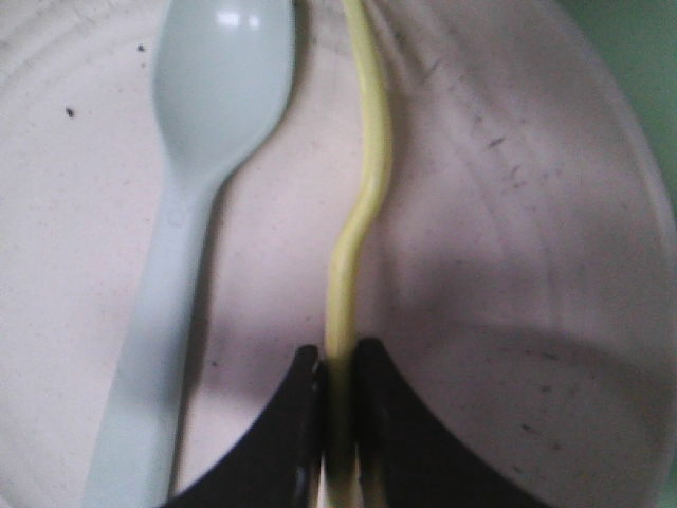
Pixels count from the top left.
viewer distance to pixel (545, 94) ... 0.114 m
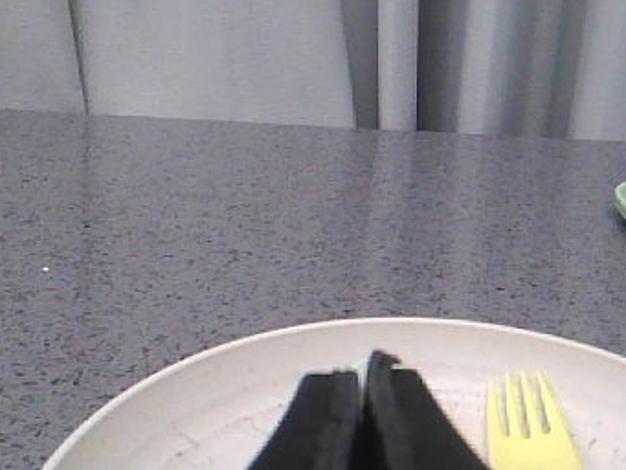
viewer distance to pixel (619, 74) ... 0.625 m
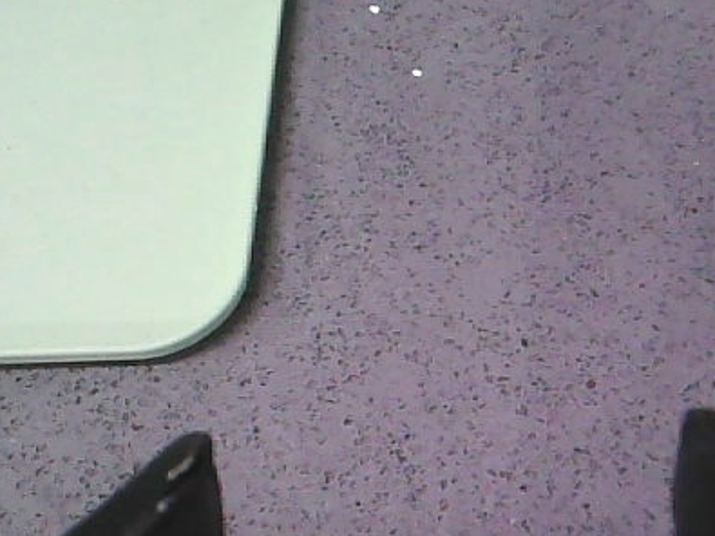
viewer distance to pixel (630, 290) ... 0.317 m
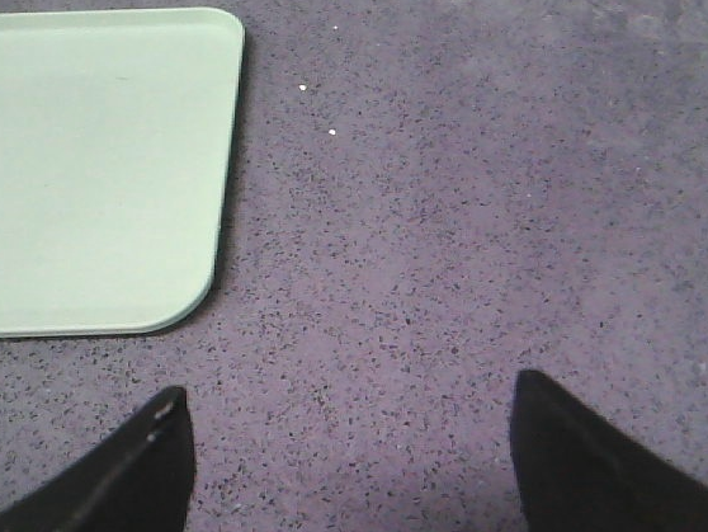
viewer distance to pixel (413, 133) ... 0.391 m
